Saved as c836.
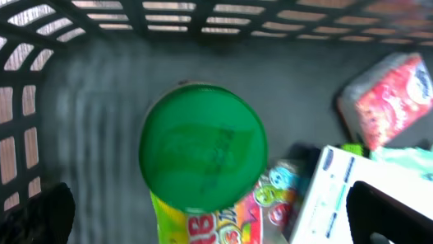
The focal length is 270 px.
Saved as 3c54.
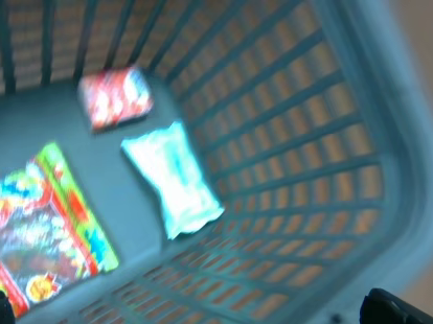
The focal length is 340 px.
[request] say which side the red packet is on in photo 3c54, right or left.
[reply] left
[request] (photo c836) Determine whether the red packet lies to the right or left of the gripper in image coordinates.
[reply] right
